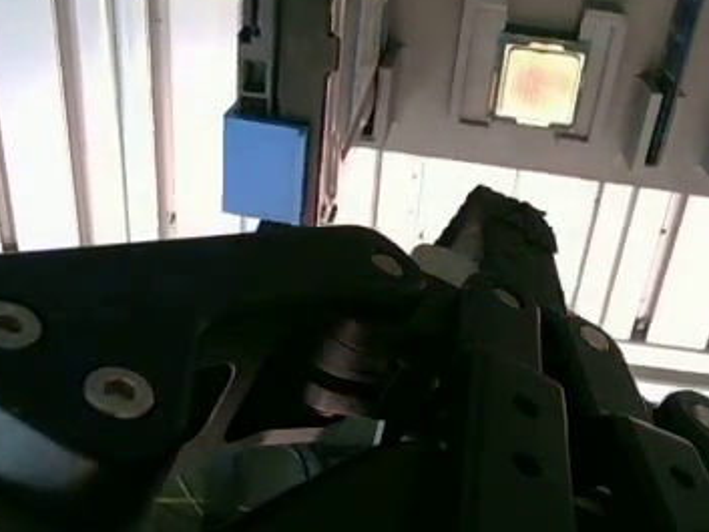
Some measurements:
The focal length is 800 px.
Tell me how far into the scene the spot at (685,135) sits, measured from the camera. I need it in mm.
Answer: Approximately 332 millimetres.
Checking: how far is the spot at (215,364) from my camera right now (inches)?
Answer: About 3.9 inches.
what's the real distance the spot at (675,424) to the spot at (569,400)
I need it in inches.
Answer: 0.7 inches
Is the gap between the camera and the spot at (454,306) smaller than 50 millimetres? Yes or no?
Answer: No.
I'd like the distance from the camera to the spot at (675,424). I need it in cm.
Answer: About 11.6 centimetres from the camera.
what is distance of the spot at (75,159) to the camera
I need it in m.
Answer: Close to 0.390 metres.
